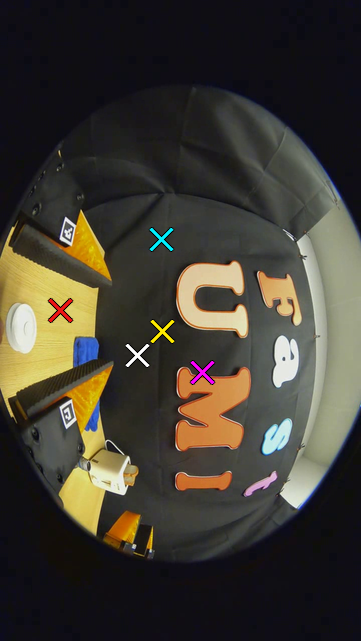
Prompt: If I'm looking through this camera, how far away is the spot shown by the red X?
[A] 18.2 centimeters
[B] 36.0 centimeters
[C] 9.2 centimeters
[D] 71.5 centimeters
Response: B

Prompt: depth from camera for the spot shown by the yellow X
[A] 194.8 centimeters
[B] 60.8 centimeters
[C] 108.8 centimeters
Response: B

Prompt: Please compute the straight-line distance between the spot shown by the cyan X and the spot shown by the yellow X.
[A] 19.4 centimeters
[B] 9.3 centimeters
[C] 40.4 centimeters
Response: C

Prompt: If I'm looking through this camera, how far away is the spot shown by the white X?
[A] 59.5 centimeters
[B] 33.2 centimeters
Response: A

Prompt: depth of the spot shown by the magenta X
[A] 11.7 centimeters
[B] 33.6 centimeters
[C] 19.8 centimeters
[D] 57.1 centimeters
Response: D

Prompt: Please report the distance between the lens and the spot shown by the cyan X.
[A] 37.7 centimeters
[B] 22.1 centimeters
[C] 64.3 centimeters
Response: C

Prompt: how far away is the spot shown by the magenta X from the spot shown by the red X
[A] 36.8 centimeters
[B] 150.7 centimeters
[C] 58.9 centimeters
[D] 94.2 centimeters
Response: C

